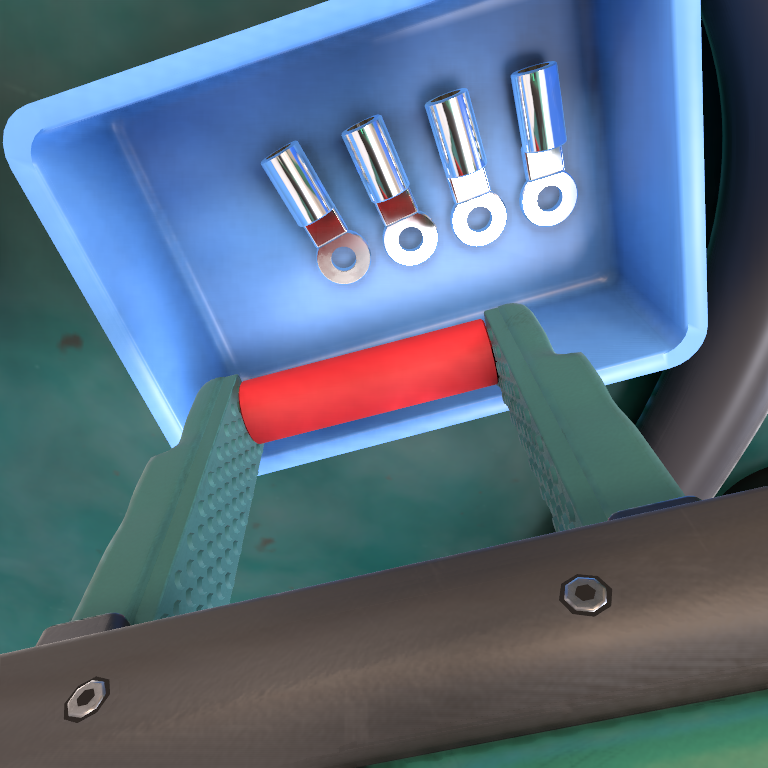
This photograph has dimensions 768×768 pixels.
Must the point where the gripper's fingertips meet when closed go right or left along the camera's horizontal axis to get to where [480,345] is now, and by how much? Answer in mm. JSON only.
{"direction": "right", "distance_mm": 25}

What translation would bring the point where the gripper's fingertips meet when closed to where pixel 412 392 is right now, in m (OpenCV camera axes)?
(0.010, 0.004, -0.012)

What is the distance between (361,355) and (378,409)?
0.013 metres

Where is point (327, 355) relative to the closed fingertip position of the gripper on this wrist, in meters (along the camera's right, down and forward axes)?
(-0.017, -0.009, 0.073)

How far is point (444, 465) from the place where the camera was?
257 mm

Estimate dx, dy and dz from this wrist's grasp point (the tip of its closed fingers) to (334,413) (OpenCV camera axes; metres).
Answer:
(-0.008, 0.009, -0.010)

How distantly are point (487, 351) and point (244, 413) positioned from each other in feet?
0.189

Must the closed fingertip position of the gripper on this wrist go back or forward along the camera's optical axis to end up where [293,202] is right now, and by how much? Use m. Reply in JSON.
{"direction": "forward", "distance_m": 0.032}

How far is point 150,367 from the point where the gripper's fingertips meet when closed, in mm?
63

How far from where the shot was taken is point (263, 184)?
195 mm

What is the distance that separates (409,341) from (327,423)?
0.027 metres

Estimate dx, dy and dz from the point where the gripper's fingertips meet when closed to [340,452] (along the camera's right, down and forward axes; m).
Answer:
(-0.009, 0.023, 0.032)

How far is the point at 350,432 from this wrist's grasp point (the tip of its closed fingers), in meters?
0.034

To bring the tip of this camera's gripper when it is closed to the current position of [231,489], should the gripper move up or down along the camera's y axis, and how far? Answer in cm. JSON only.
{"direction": "down", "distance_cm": 2.4}

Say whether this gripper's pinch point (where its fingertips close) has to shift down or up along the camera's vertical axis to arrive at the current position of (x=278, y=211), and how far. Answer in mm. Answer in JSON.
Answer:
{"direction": "up", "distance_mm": 54}

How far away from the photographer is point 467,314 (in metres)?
0.220

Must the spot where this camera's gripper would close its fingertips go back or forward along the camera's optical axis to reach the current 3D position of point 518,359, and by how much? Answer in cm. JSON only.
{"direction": "back", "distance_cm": 3.1}

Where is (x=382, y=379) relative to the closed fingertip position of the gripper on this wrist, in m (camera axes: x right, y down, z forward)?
(0.003, 0.001, -0.013)

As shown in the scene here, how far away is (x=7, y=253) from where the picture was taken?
0.674 ft

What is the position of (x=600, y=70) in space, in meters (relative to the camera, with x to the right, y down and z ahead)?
(0.063, -0.092, 0.179)
